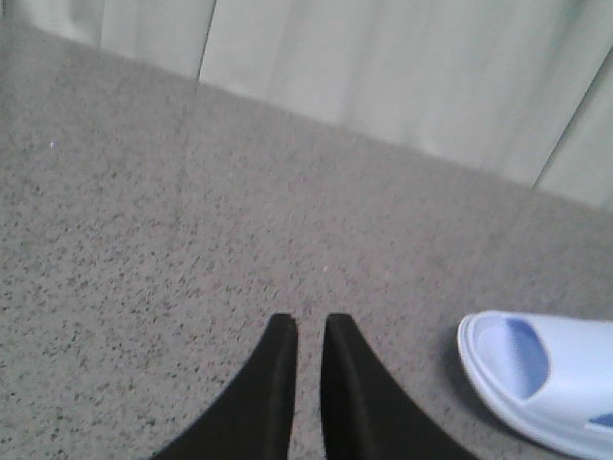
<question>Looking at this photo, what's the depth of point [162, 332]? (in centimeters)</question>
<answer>30.0 cm.</answer>
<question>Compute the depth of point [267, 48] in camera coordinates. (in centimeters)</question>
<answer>57.1 cm.</answer>
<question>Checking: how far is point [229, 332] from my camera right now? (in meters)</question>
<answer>0.314 m.</answer>
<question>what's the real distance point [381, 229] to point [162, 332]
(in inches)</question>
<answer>8.8 in.</answer>
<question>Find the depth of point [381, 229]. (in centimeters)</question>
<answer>45.5 cm.</answer>
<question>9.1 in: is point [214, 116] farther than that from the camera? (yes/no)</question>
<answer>Yes.</answer>
